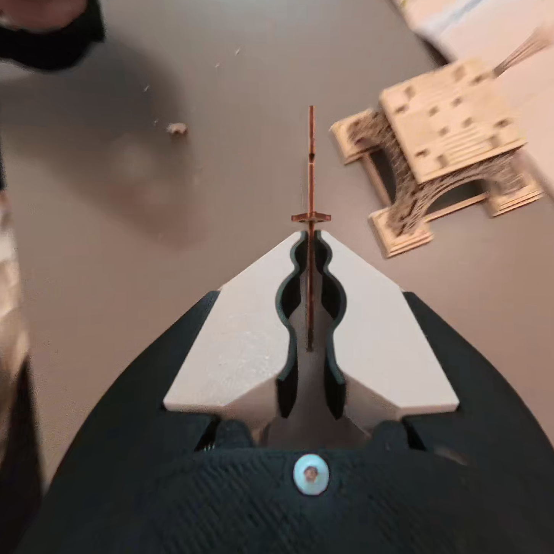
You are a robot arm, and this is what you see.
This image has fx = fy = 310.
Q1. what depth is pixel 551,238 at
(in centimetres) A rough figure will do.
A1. 14

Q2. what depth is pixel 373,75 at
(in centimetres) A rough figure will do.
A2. 17

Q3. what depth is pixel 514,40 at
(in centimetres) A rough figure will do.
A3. 14

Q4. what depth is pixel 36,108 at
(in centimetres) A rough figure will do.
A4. 22

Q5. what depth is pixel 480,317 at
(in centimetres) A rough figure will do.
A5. 14

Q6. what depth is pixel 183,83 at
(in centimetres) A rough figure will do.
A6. 20

